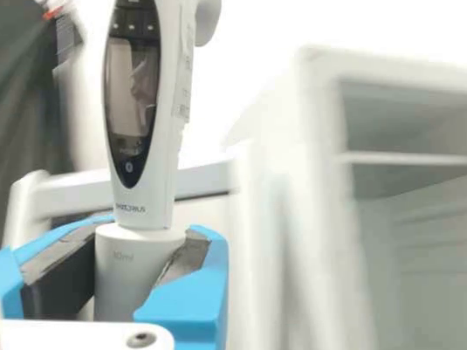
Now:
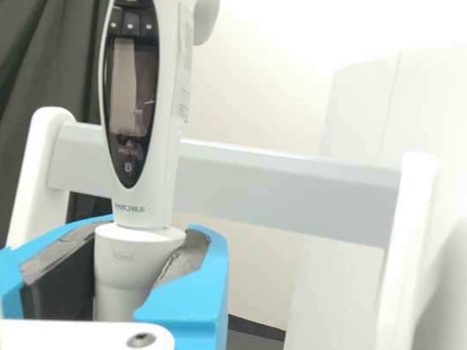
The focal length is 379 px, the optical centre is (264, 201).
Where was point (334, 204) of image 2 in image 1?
[203, 175]
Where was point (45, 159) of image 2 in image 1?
[29, 199]
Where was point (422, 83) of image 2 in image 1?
[250, 123]
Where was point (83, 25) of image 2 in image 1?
hidden
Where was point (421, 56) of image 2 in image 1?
[246, 111]
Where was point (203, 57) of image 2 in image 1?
hidden
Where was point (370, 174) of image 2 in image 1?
[219, 157]
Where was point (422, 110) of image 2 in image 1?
[253, 136]
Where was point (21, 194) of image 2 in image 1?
[14, 222]
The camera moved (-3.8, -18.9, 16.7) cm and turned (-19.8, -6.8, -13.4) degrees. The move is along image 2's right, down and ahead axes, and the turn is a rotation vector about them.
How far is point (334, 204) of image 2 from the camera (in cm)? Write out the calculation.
Match in image 1: (203, 175)
Lens distortion: small
Without the rotation = (203, 175) rotated by (19.8, 6.8, 13.4) degrees = (270, 27)
Shift in y = 27 - 204 = -177 px
Pixels from centre = 27 - 201 = -174 px
Depth = (focal length * move down - pixels from centre * move ahead) / shift = (379 * (-18.9) - (-174) * 16.7) / (-177) = (-7163.1 - (-2905.8)) / (-177) = -4257.3 / (-177) = 24.1 cm
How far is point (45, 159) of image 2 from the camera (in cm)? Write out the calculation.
Match in image 1: (29, 199)
Lens distortion: small
Without the rotation = (29, 199) rotated by (19.8, 6.8, 13.4) degrees = (92, 16)
Shift in y = 16 - 159 = -143 px
Pixels from centre = 16 - 201 = -185 px
Depth = (focal length * move down - pixels from centre * move ahead) / shift = (379 * (-18.9) - (-185) * 16.7) / (-143) = (-7163.1 - (-3089.5)) / (-143) = -4073.6 / (-143) = 28.5 cm
